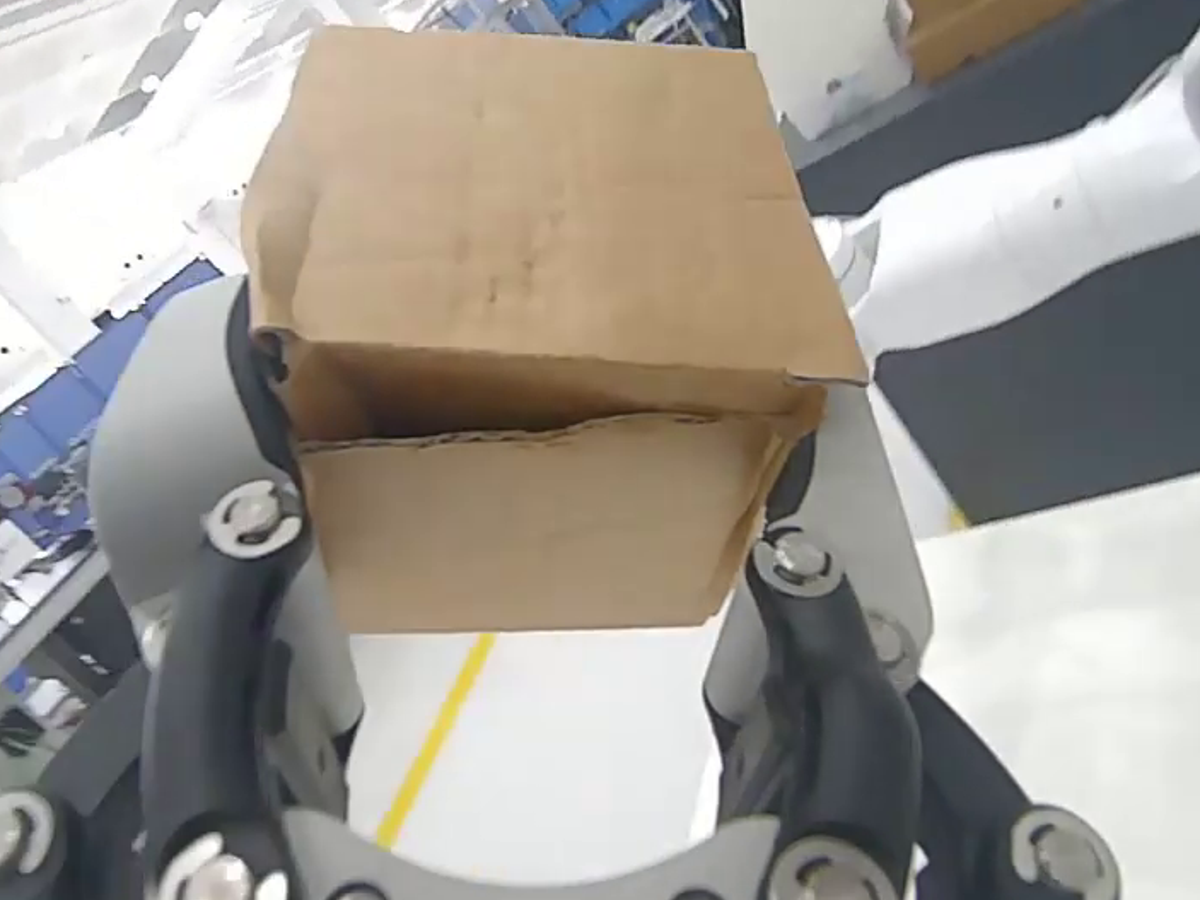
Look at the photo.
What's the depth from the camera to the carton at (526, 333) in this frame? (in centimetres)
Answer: 9.9cm
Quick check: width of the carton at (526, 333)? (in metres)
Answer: 0.074m
